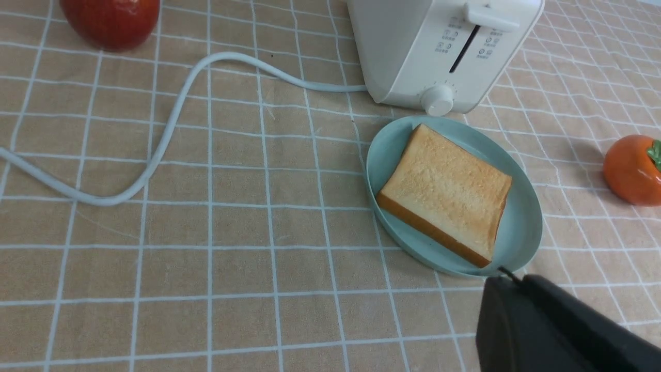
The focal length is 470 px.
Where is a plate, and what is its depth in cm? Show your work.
Pixel: (519, 229)
Edge pixels: (371, 144), (535, 253)
Apparent span = sqrt((535 - 371)**2 + (253 - 144)**2) = 197 px
True span ~ 17.5 cm
Depth = focal length * true span / apparent span = 470 * 17.5 / 197 = 41.8 cm
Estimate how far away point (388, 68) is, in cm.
44.5
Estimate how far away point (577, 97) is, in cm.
63.4
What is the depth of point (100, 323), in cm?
30.1
